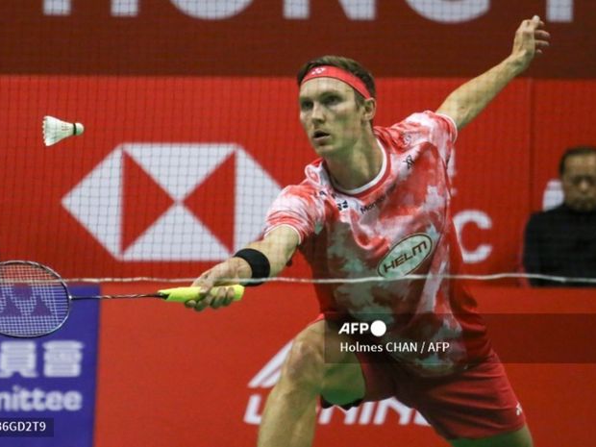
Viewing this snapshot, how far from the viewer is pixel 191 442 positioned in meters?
14.2

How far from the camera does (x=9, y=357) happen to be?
1418 cm

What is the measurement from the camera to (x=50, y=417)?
1411 centimetres

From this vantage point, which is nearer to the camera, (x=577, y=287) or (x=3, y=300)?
(x=3, y=300)

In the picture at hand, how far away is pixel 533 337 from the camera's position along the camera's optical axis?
1467 cm

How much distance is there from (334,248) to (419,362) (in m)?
0.68

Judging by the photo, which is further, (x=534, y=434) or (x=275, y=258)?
(x=534, y=434)

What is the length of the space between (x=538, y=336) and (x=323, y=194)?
4029 mm

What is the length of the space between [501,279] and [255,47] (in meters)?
4.44

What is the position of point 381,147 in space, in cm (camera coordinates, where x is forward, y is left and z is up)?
(1142, -36, 33)

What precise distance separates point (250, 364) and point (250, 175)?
2416 mm

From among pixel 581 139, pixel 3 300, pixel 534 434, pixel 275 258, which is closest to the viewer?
pixel 275 258

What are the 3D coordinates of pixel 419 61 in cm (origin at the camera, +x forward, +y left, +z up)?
(1999, -92, 123)

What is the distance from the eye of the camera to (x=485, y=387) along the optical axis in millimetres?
11760

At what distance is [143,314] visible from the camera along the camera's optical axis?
47.2ft

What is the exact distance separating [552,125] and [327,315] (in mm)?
5938

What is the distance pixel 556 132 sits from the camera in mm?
16927

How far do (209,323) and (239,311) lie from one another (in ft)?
0.60

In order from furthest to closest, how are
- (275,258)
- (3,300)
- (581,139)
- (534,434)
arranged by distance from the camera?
(581,139) > (534,434) > (3,300) > (275,258)

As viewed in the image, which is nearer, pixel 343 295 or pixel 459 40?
pixel 343 295

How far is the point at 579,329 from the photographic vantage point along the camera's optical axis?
48.2ft

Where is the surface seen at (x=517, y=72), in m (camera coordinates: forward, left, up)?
(12.32, -1.02, 0.70)

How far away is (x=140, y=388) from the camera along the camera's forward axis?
46.9 ft
